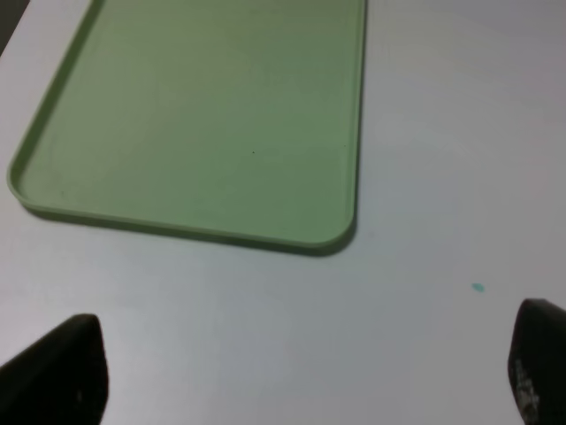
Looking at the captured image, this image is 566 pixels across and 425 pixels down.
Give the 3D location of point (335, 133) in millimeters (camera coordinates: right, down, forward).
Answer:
(41, -70, 455)

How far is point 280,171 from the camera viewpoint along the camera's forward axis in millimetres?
429

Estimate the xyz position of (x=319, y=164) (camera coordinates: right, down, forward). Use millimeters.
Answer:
(27, -42, 435)

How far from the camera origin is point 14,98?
0.452m

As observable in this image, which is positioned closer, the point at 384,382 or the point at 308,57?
the point at 384,382

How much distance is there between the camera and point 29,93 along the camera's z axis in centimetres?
45.7

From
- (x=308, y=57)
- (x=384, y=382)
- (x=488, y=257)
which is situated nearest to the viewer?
(x=384, y=382)

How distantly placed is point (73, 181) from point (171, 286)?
118 mm

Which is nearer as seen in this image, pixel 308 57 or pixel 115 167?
pixel 115 167

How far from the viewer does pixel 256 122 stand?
455 mm

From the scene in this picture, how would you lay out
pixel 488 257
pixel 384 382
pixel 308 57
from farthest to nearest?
pixel 308 57
pixel 488 257
pixel 384 382

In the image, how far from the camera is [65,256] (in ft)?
1.244

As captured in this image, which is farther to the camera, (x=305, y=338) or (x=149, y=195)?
(x=149, y=195)

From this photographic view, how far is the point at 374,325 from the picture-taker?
0.367 m

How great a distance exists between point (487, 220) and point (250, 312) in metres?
0.199

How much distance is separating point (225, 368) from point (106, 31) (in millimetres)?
336

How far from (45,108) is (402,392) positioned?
35.3cm

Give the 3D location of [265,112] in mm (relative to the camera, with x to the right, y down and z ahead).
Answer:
(-18, -89, 462)

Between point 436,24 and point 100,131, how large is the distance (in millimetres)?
344

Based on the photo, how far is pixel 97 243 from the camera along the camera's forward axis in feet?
1.267

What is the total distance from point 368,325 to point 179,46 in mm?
307

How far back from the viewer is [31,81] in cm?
46.5

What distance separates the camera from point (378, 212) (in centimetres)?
41.7
